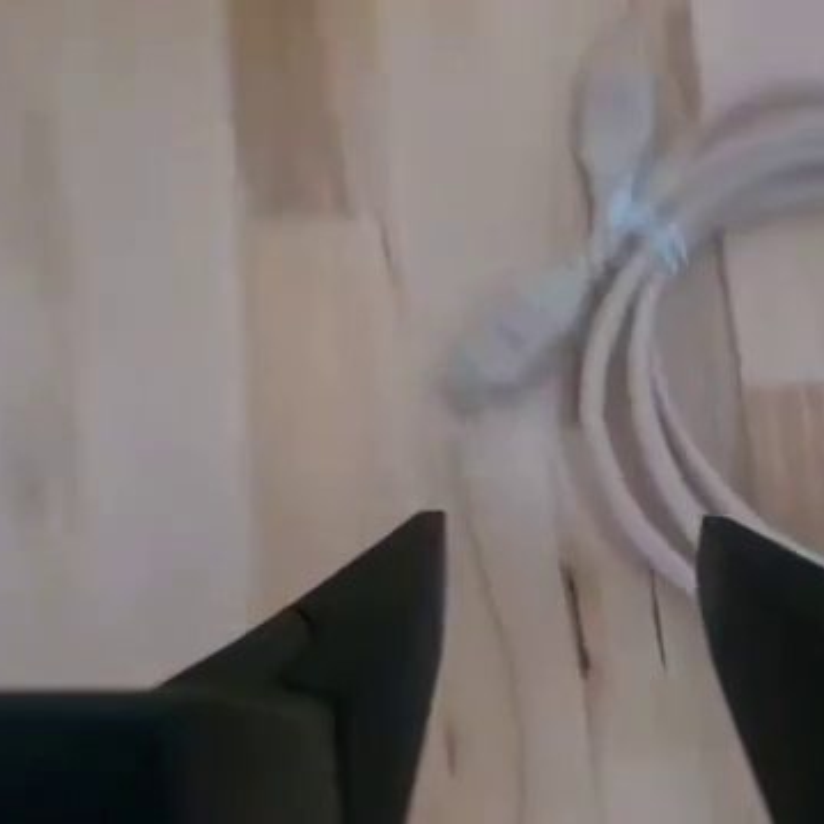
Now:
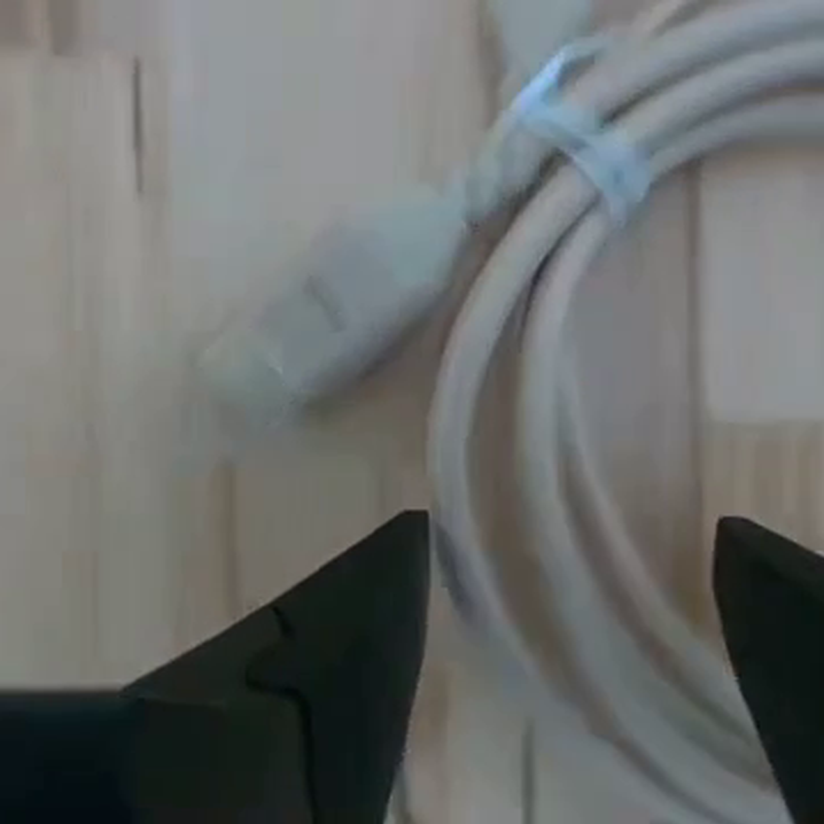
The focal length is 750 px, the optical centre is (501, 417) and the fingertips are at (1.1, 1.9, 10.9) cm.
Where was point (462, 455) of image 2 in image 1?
[600, 421]
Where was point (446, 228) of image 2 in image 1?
[576, 288]
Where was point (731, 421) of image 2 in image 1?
[763, 393]
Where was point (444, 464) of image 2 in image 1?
[590, 428]
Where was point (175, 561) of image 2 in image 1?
[433, 490]
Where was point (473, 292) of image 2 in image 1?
[594, 326]
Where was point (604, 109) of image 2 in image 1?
[660, 207]
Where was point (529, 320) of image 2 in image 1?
[629, 339]
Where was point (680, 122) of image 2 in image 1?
[707, 210]
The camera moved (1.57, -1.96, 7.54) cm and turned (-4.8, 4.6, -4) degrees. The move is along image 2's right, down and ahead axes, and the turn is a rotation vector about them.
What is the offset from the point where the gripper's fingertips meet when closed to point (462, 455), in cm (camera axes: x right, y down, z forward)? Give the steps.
Same point in image 1: (600, 421)
Lens distortion: small
Corrected for the turn = (600, 421) rotated by (4.8, -4.6, 4) degrees = (541, 363)
Parallax in y = 363 - 455 = -92 px
Pixels from centre = 363 - 417 = -54 px
Depth = (focal length * move down - pixels from centre * move ahead) / parallax = (750 * (-1.96) - (-54) * 7.54) / (-92) = (-1470 - (-407.16)) / (-92) = -1062.84 / (-92) = 11.6 cm
Right of the camera = (x - centre x) * depth / focal length = (462 - 501) * 11.6 / 750 = -0.6 cm
Down from the camera = (y - centre y) * depth / focal length = (455 - 417) * 11.6 / 750 = 0.6 cm
From the fingertips = (right, down, depth) - fingertips = (-0.6, 0.6, 11.6) - (1.1, 1.9, 10.9) = (-1.7, -1.3, 0.7) cm
Between the fingers? maybe
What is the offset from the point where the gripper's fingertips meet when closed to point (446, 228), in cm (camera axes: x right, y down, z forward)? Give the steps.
Same point in image 1: (576, 288)
Lens distortion: small
Corrected for the turn = (576, 288) rotated by (4.8, -4.6, 4) degrees = (527, 227)
Parallax in x = 527 - 446 = 81 px
Pixels from centre = 527 - 501 = 26 px
Depth = (focal length * move right - pixels from centre * move ahead) / parallax = (750 * 1.57 - 26 * 7.54) / 81 = (1177.5 - 196.04) / 81 = 981.46 / 81 = 12.1 cm
Right of the camera = (x - centre x) * depth / focal length = (446 - 501) * 12.1 / 750 = -0.9 cm
Down from the camera = (y - centre y) * depth / focal length = (228 - 417) * 12.1 / 750 = -3.0 cm
From the fingertips = (right, down, depth) - fingertips = (-0.9, -3.0, 12.1) - (1.1, 1.9, 10.9) = (-2.0, -4.9, 1.2) cm
Between the fingers? no
